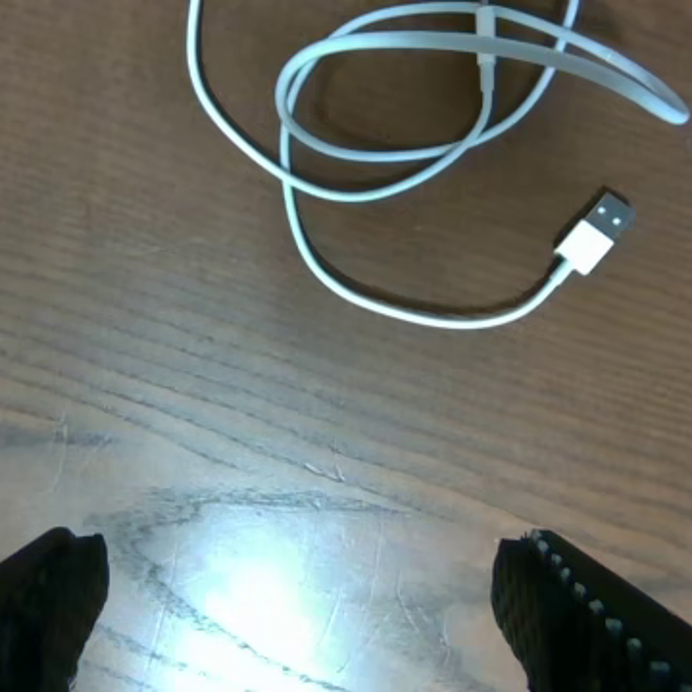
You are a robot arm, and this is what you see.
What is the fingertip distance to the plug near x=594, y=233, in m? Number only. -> 0.166
